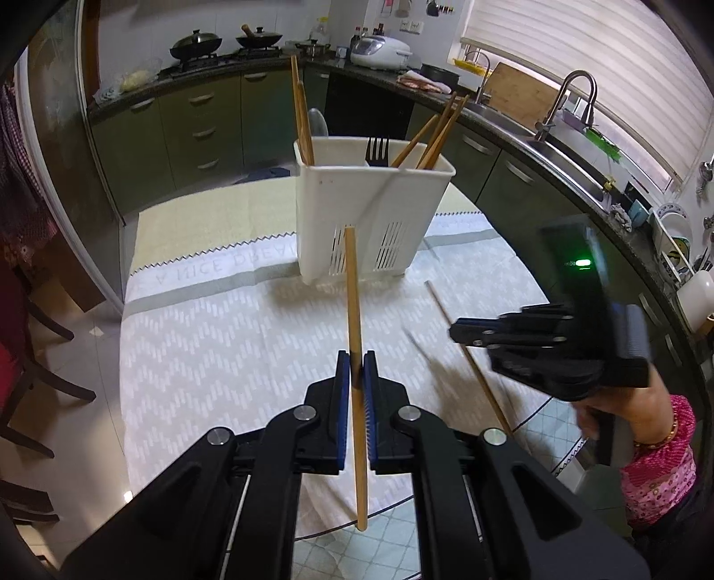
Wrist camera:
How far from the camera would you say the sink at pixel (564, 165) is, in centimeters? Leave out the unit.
72.3
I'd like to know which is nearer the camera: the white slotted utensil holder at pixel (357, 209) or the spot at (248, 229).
white slotted utensil holder at pixel (357, 209)
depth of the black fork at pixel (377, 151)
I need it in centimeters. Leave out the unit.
25.2
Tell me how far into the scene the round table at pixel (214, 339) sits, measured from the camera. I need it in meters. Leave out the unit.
0.264
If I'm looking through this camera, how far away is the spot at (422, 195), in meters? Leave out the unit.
0.242
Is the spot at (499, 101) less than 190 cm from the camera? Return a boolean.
true
